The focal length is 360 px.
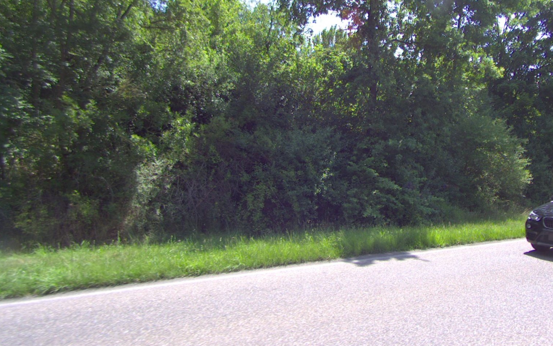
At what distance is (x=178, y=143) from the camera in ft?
32.3

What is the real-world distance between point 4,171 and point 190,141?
15.7 ft

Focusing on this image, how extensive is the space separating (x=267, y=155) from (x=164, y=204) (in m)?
3.52

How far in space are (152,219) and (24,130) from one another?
412 centimetres

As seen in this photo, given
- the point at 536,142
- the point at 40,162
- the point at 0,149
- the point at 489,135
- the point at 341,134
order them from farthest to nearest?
the point at 536,142 → the point at 489,135 → the point at 341,134 → the point at 40,162 → the point at 0,149

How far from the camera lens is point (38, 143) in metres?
10.3

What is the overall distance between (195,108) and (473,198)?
1255 cm

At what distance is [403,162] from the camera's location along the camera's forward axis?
1258cm

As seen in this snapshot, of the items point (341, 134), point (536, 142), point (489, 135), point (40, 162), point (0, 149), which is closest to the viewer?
point (0, 149)

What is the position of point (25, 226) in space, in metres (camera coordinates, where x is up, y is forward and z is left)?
(-1.11, 8.13, 5.39)

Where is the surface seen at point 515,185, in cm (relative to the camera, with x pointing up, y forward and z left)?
(-52, 1521, -1064)

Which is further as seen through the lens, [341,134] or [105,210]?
[341,134]

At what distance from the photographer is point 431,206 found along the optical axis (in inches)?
518

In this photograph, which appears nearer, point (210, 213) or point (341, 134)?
point (210, 213)

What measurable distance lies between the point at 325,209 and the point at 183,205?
4.45 metres

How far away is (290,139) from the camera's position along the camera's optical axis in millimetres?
10560

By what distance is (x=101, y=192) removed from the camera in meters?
10.1

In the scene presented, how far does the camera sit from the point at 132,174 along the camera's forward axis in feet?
32.9

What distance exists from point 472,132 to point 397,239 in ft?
37.8

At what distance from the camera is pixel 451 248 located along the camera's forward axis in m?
7.48

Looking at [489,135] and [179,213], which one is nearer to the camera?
[179,213]

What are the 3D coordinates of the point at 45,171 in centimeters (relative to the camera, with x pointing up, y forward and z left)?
(4, 1056, 646)

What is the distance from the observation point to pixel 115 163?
976cm
